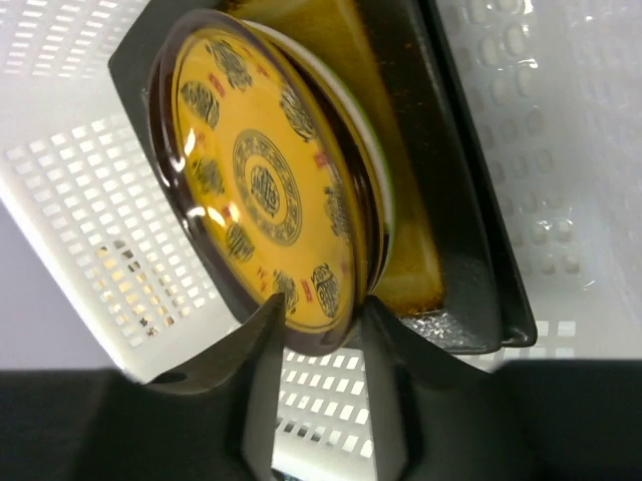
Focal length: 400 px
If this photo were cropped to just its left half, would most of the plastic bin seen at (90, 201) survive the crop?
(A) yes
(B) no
A
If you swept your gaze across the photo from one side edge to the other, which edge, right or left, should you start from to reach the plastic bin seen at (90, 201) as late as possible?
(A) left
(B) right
B
